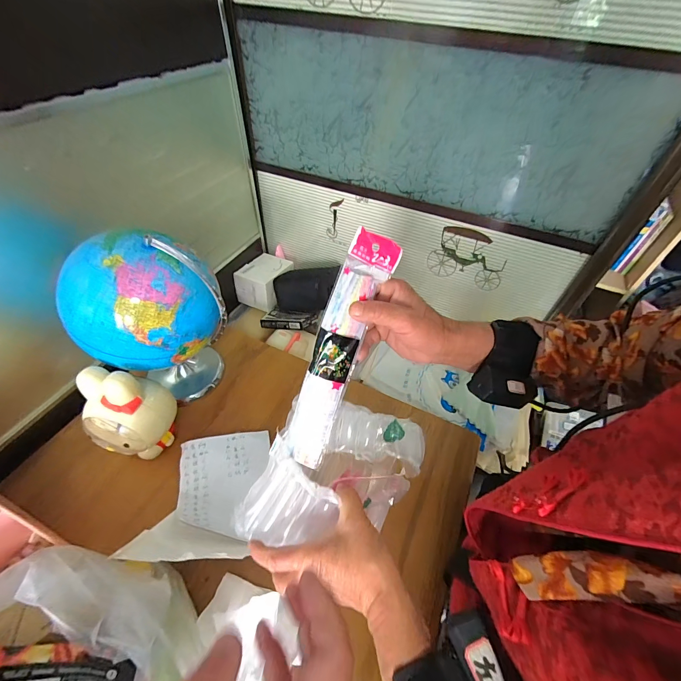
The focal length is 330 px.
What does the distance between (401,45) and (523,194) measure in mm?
357

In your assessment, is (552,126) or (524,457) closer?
(552,126)

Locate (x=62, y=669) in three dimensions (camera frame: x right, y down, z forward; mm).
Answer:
(-241, 285, 287)

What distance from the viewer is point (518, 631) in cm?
21.0

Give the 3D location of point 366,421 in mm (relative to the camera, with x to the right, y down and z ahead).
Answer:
(30, 93, 383)

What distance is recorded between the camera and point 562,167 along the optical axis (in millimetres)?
625

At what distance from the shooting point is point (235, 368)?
2.378 ft

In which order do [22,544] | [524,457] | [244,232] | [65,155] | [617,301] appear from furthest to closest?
[617,301], [244,232], [524,457], [65,155], [22,544]

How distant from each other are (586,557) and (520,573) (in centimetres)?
4.3

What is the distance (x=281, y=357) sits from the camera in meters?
0.735

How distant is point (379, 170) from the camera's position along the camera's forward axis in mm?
752

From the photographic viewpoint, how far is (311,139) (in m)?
0.757

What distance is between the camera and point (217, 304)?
528 millimetres

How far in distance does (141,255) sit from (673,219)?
4.650ft

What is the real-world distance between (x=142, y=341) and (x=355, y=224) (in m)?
0.604

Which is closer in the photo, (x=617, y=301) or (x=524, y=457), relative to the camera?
(x=524, y=457)

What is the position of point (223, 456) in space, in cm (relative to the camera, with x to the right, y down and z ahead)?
(-19.7, 19.5, 55.6)

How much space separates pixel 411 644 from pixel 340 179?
0.835 metres

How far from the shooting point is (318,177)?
81.8cm

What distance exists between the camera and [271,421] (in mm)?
636

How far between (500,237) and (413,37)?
41.1 centimetres

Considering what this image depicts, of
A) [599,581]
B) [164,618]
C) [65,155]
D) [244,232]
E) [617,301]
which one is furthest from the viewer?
[617,301]

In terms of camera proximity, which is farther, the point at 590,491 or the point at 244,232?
the point at 244,232
